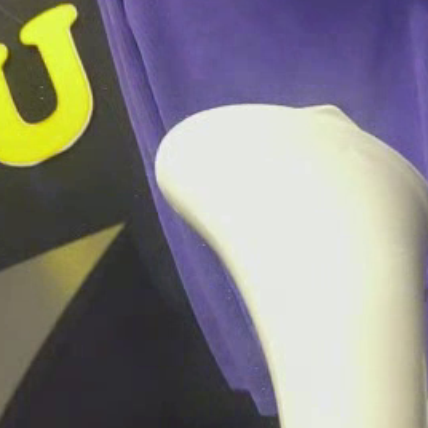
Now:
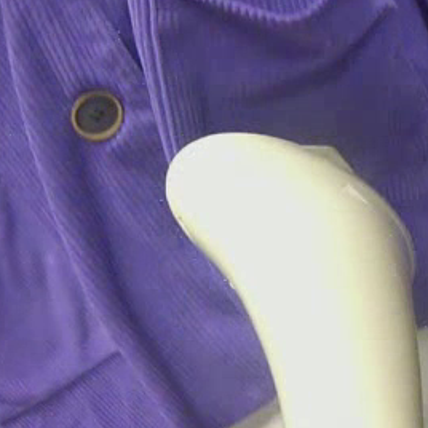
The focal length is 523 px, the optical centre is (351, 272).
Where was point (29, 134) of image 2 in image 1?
[420, 123]
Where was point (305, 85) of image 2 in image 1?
out of view
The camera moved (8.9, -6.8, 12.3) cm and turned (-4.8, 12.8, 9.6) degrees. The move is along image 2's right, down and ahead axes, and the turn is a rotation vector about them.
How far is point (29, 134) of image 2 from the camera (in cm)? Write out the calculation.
Match in image 1: (420, 123)
Lens distortion: too large to triangulate
Estimated depth ~ 18.3 cm
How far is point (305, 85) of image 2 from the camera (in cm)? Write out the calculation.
Match in image 1: out of view, so can't triangulate
Estimated depth ~ 20.6 cm
